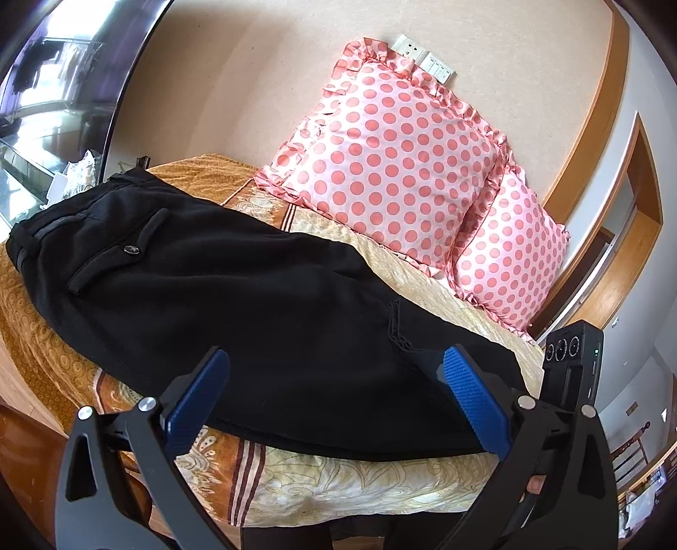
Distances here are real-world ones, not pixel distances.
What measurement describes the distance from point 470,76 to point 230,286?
75.6cm

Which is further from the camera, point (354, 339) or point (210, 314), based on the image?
point (354, 339)

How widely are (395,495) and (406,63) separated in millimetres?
769

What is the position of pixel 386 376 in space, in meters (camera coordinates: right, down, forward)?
(0.043, 0.089, 0.218)

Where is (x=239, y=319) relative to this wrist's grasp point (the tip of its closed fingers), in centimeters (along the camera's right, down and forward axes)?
(-7.0, -0.4, 4.5)

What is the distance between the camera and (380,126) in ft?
1.550

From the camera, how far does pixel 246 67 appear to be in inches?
18.21

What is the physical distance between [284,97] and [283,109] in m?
0.034

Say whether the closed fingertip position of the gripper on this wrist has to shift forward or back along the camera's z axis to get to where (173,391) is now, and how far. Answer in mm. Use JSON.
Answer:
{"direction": "back", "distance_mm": 61}

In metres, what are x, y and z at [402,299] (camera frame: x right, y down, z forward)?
(0.086, 0.031, 0.339)

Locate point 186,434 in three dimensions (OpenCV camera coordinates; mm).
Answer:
(-49, 51, 62)

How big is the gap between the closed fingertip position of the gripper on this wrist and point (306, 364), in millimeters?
67

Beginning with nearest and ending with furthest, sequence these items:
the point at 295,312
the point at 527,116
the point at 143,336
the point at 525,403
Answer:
1. the point at 525,403
2. the point at 143,336
3. the point at 295,312
4. the point at 527,116

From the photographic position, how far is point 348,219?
20.73 inches

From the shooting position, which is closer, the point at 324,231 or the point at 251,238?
the point at 251,238

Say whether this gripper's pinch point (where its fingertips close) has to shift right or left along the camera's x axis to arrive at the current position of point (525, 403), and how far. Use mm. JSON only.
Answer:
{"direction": "right", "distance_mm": 60}

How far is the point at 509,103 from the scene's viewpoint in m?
0.499

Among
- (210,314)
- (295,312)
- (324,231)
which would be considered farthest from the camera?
(324,231)

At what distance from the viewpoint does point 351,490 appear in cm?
13.0

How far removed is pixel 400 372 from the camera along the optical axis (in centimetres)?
23.2

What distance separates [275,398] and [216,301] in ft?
0.260

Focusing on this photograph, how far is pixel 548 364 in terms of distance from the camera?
0.195 meters

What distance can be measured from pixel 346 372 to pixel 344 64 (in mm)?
630

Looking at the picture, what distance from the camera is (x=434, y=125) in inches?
18.94

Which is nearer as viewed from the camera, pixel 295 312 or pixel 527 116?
pixel 295 312

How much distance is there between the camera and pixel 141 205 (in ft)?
0.591

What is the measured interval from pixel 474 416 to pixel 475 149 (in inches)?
25.06
